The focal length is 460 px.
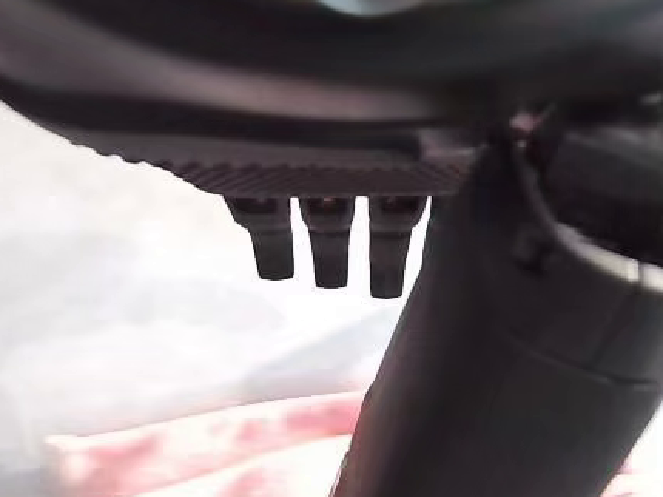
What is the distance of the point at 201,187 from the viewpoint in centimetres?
8.6

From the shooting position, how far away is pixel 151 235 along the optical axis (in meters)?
0.264

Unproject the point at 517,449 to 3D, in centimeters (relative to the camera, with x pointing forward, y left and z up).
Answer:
(5.6, -2.4, -2.6)

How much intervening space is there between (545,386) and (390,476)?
29mm

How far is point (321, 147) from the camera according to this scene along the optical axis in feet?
0.202

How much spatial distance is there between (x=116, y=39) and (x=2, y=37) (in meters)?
0.015

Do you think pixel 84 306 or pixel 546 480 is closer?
pixel 546 480

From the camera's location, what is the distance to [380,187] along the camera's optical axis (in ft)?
0.250

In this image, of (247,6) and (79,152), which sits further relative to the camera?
(79,152)

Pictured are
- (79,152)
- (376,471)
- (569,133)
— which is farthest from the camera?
(79,152)

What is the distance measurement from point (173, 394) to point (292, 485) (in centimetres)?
9.1

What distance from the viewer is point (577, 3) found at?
0.147 ft

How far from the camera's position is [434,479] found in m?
0.062

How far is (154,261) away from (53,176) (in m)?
0.064

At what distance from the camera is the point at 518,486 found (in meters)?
0.058

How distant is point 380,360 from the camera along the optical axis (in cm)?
28.0

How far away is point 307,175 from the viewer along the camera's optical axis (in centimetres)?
7.7

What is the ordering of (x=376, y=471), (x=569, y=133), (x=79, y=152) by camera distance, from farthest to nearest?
(x=79, y=152) > (x=376, y=471) > (x=569, y=133)

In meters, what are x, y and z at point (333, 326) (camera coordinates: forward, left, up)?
(0.276, -0.002, -0.047)

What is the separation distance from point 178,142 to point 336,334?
22.2 cm

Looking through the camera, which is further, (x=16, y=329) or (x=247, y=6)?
(x=16, y=329)

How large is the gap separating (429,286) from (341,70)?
0.093 feet

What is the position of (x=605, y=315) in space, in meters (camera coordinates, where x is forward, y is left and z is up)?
(0.048, -0.030, -0.007)
